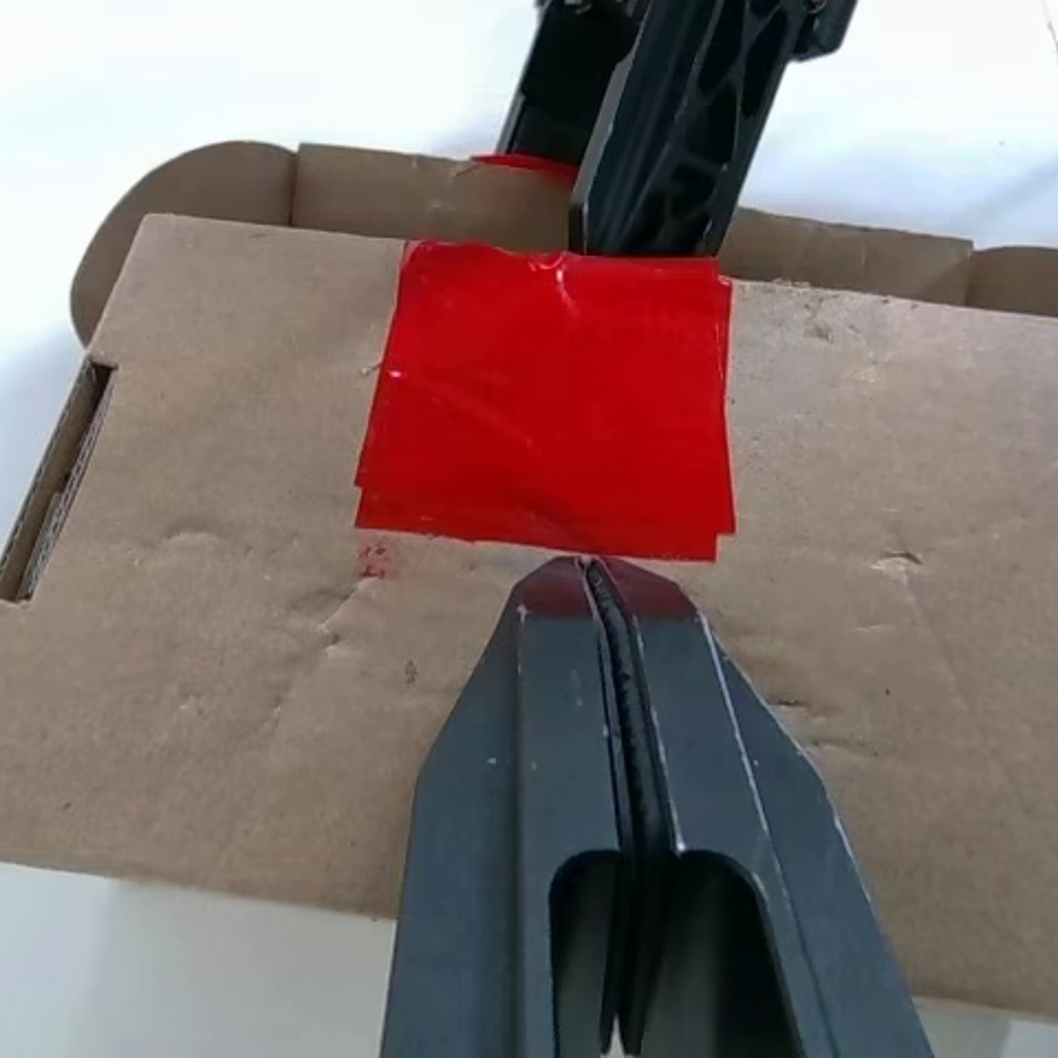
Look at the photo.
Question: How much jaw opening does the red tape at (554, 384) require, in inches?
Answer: 1.9 in

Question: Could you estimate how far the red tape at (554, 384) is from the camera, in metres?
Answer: 0.120 m

